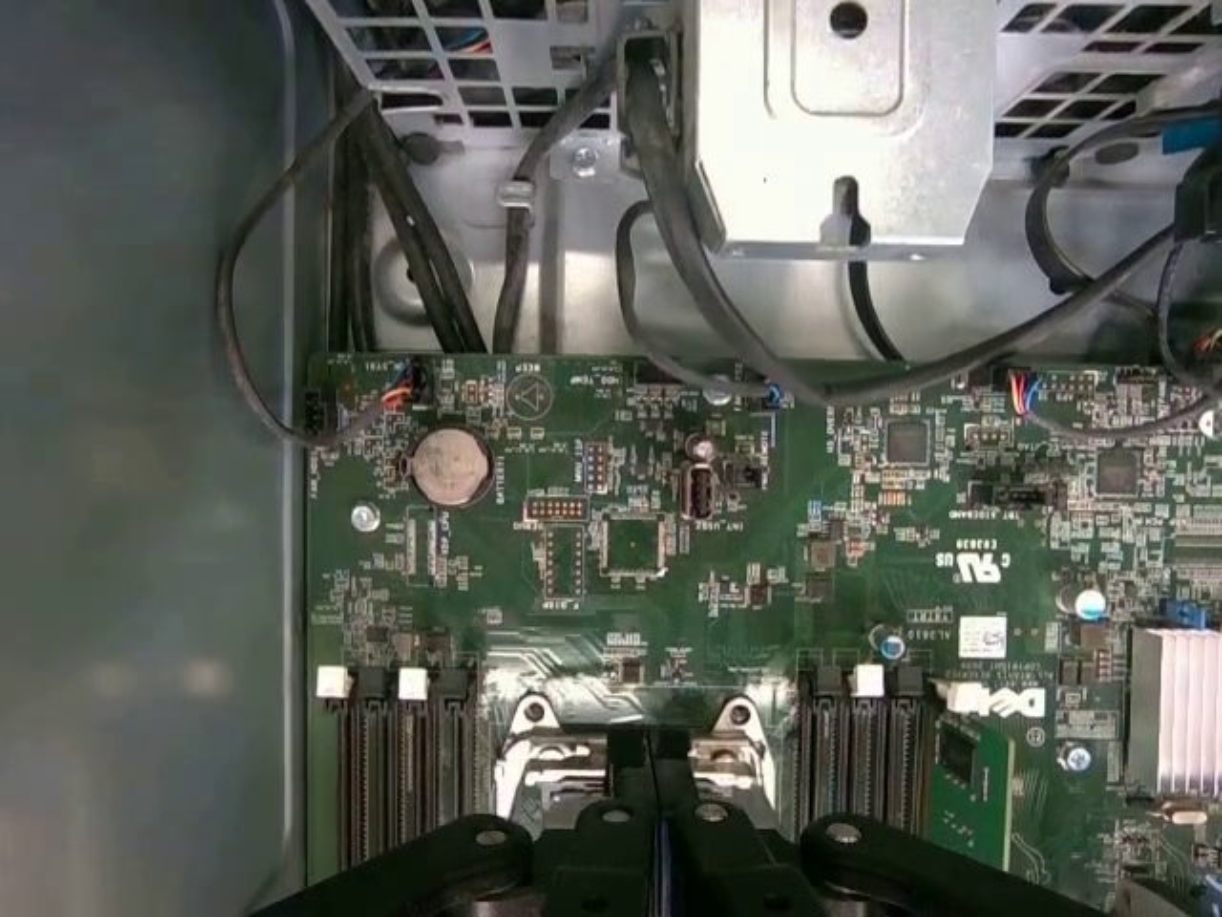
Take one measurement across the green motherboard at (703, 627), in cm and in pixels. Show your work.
True size ≈ 22.6 cm
Endpoints: (307, 615), (1130, 640)
Size in pixels = √((1130 - 307)² + (640 - 615)²) = 823 px
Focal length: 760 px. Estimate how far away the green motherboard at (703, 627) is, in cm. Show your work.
Distance from the camera = focal length × true size / size in pixels = 760 × 22.6 / 823 = 20.9 cm
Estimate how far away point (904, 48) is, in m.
0.121
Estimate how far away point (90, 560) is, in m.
0.123
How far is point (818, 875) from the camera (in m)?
0.104
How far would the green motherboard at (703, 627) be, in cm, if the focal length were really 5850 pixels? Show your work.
Distance from the camera = focal length × true size / size in pixels = 5850 × 22.6 / 823 = 160.6 cm
